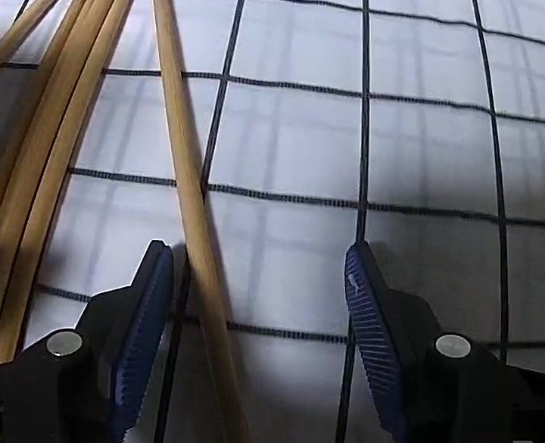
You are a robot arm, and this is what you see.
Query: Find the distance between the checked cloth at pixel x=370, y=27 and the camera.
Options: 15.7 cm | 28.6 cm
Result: 15.7 cm
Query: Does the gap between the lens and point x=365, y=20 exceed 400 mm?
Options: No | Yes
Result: No
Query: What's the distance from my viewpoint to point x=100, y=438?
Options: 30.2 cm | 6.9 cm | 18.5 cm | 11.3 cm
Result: 6.9 cm
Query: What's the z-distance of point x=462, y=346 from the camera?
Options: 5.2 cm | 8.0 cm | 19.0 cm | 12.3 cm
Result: 8.0 cm
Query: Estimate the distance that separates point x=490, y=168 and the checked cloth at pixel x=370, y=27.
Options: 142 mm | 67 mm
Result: 67 mm
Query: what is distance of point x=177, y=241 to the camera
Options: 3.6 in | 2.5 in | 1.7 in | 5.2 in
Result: 5.2 in
